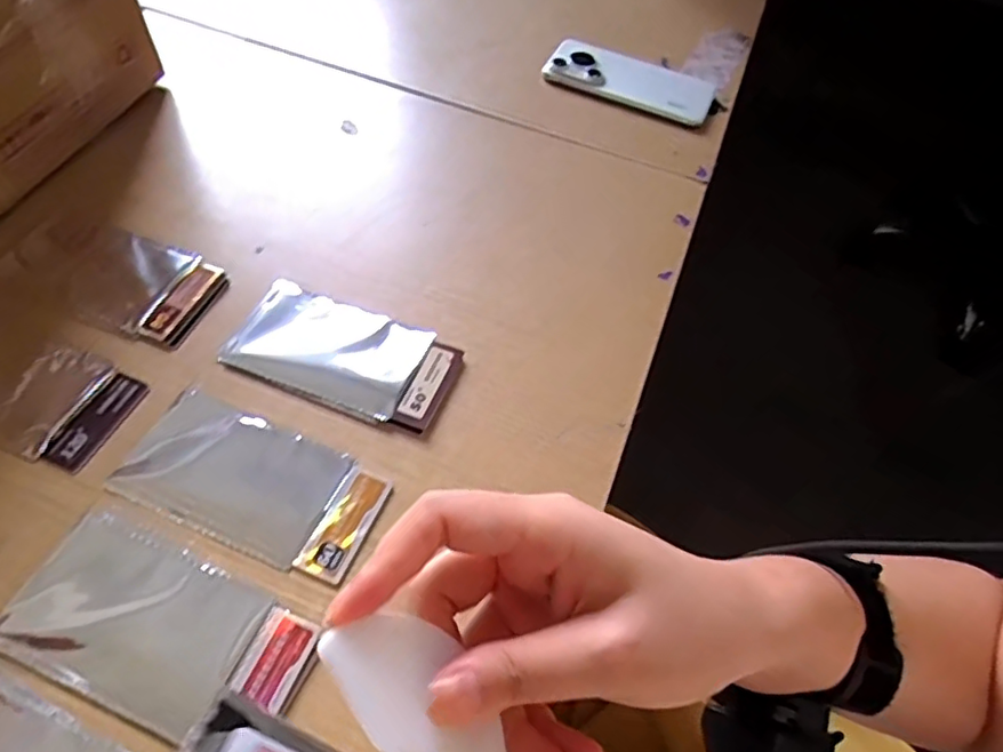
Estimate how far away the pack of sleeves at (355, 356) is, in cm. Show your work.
Edge pixels: (244, 322), (446, 395)
Real size: about 14.0 cm
Size in pixels = sqrt((446 - 244)^2 + (395 - 322)^2) = 215 px
Focal length: about 670 px
Depth = focal length * real size / size in pixels = 670 * 14.0 / 215 = 43.6 cm
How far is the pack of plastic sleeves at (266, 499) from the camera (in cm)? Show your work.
Edge pixels: (145, 435), (366, 538)
Real size: about 14.2 cm
Size in pixels = sqrt((366 - 145)^2 + (538 - 435)^2) = 244 px
Depth = focal length * real size / size in pixels = 670 * 14.2 / 244 = 39.0 cm
